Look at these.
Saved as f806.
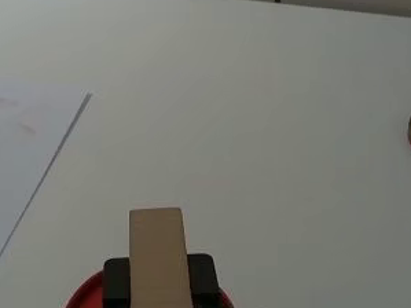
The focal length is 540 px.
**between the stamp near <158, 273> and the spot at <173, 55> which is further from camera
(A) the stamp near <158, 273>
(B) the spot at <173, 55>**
(B) the spot at <173, 55>

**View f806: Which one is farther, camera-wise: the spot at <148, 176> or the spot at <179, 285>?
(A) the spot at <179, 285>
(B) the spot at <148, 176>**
(B) the spot at <148, 176>

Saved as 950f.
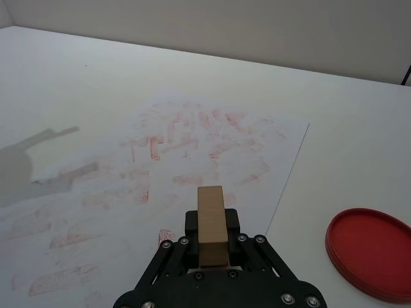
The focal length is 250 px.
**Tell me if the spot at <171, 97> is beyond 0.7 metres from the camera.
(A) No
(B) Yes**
(A) No

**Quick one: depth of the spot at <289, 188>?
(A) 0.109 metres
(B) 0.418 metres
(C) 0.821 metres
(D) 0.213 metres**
(D) 0.213 metres

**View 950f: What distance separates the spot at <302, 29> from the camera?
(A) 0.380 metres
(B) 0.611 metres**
(A) 0.380 metres

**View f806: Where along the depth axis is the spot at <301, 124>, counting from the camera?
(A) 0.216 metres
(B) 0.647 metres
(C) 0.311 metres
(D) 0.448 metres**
(C) 0.311 metres

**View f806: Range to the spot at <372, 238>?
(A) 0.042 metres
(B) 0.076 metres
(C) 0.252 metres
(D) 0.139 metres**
(C) 0.252 metres

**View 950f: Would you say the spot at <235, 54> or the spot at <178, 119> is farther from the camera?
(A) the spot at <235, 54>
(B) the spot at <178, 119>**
(A) the spot at <235, 54>

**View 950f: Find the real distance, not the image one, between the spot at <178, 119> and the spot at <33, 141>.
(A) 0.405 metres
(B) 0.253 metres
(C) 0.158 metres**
(C) 0.158 metres

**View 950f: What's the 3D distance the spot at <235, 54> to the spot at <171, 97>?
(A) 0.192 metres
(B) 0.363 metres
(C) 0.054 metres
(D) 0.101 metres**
(A) 0.192 metres

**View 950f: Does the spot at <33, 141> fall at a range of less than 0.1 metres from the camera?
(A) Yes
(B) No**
(B) No

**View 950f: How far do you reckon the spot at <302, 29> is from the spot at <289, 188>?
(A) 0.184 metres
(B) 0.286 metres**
(B) 0.286 metres

